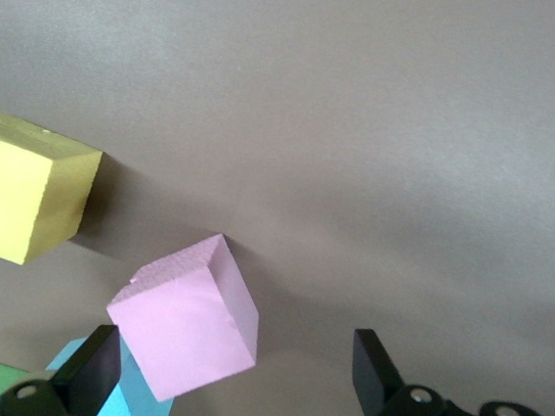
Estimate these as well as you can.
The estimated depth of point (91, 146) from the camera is 0.24 meters.
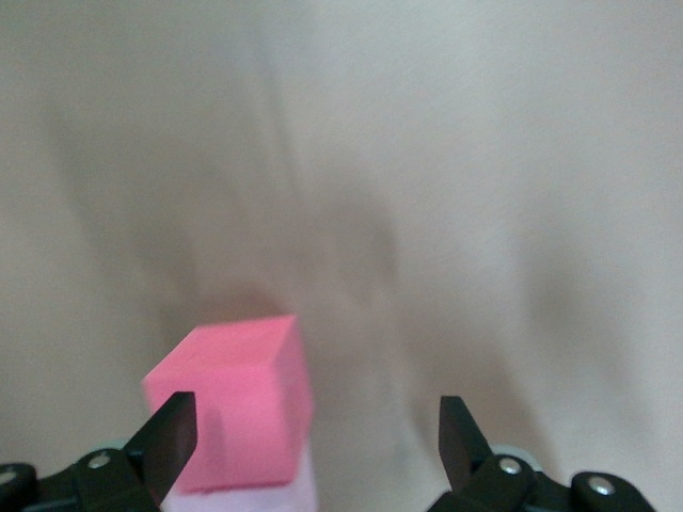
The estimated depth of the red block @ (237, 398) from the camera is 0.17 meters.
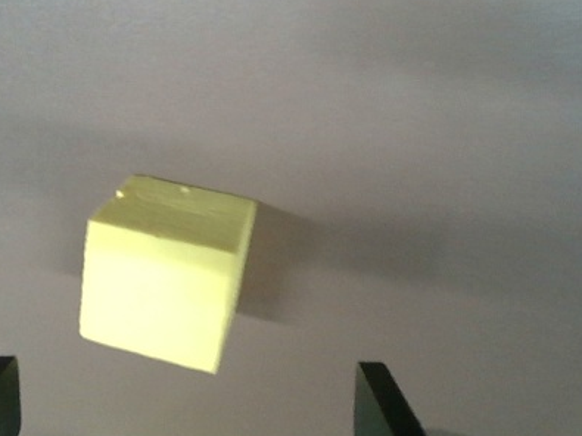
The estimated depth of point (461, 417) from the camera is 0.32 meters.
